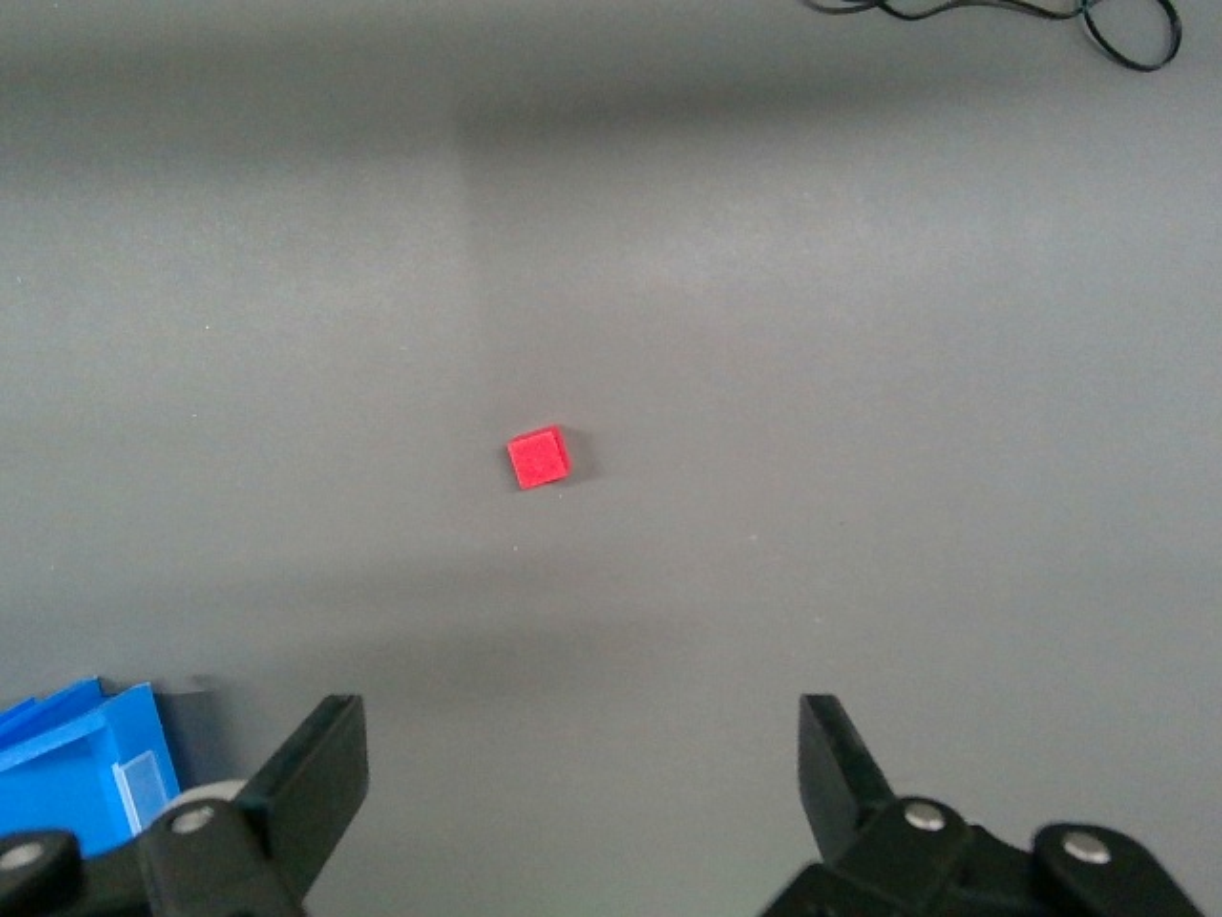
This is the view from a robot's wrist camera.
The red cube at [537, 453] is roughly 4.1 centimeters across.
